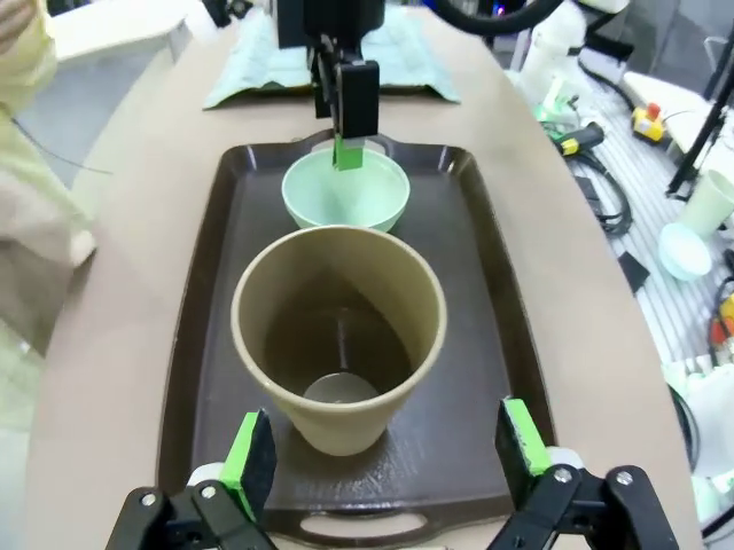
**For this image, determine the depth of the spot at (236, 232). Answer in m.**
0.398 metres.

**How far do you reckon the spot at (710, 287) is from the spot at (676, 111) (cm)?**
59.0 centimetres.

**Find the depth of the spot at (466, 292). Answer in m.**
0.369 metres.

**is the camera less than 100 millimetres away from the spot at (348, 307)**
No.

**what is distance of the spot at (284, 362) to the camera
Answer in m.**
0.251 metres.

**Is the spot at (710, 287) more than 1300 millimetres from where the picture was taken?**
No.

